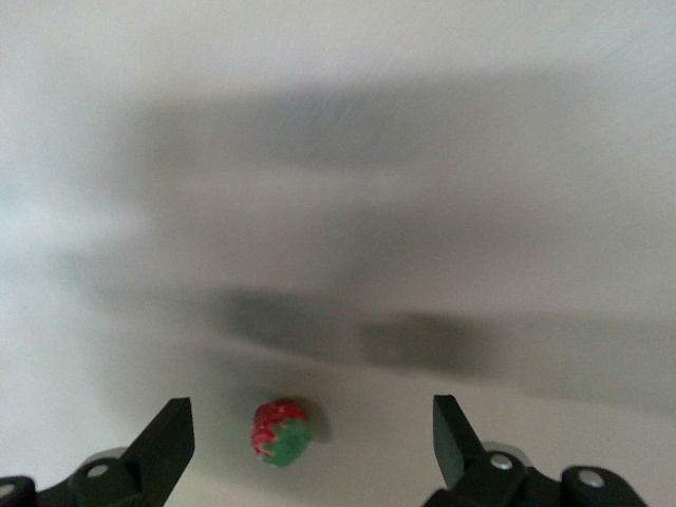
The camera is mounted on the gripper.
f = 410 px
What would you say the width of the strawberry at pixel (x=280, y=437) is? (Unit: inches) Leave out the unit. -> 1.2
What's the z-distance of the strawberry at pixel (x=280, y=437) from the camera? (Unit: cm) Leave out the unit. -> 21.1
